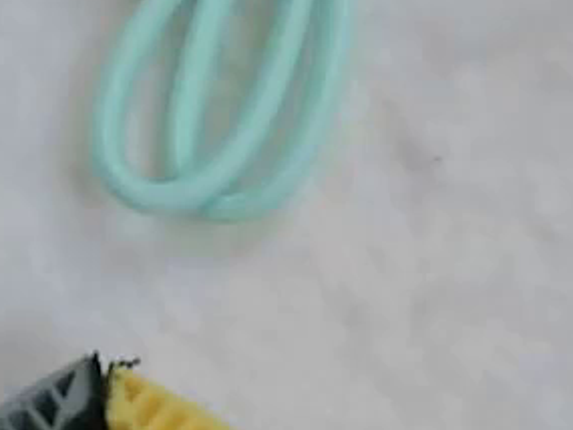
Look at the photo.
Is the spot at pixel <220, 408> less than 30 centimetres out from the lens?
Yes

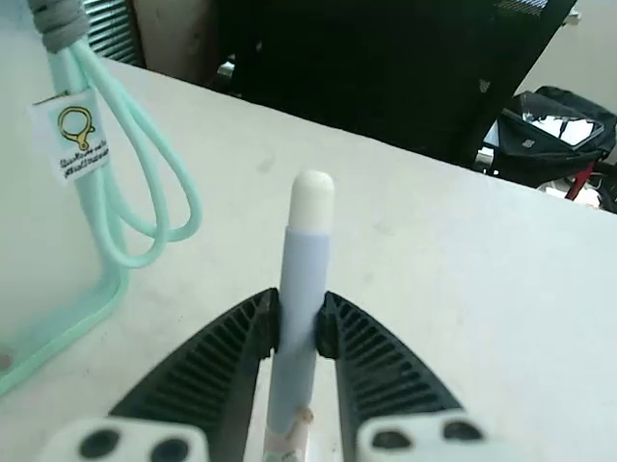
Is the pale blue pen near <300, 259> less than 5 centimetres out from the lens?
No

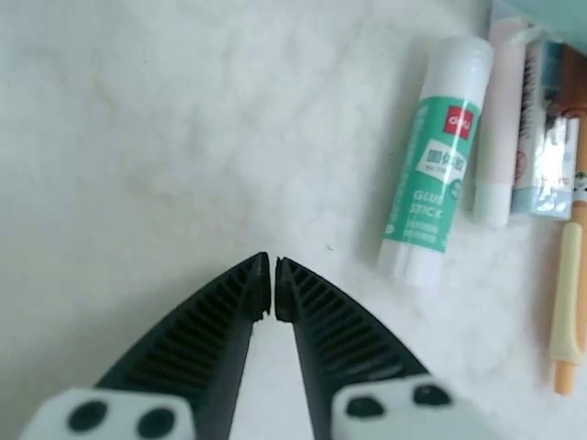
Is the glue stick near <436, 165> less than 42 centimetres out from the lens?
Yes

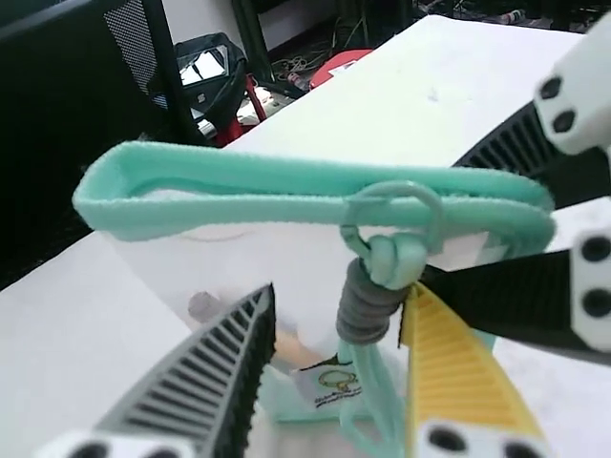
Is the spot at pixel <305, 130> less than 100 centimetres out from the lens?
Yes

